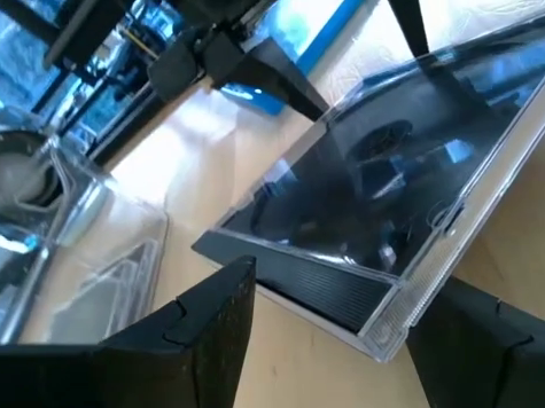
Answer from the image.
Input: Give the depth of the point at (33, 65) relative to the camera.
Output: Roughly 302.9 cm
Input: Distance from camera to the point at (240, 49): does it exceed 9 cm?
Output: Yes
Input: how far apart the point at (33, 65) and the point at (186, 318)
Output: Roughly 367.2 cm
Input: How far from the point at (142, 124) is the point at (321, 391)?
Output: Roughly 50.5 cm
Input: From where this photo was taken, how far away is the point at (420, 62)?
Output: Roughly 17.3 cm
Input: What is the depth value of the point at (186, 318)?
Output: Roughly 6.8 cm
